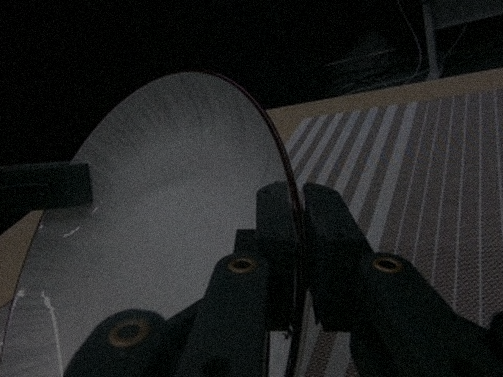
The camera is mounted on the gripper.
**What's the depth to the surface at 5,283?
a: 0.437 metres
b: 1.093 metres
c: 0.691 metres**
a

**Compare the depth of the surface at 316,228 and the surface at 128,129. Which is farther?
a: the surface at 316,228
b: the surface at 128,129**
b

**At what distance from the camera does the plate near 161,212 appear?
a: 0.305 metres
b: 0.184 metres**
b

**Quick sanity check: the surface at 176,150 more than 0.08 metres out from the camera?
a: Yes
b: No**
a

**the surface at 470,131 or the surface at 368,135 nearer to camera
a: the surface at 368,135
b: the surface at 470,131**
b

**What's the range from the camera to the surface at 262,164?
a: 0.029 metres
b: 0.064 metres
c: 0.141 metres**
c

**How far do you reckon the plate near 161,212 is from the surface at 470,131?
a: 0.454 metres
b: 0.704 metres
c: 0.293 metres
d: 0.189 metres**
c

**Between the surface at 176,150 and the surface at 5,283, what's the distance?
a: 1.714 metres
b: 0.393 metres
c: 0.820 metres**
b

